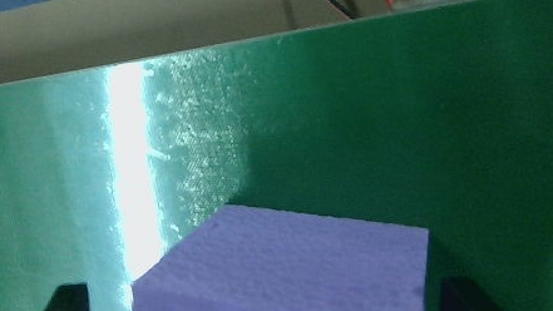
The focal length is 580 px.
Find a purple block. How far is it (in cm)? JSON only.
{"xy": [277, 297], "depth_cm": 12.7}
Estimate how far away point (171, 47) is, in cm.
25.4
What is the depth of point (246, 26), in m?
0.242
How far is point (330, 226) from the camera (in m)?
0.165
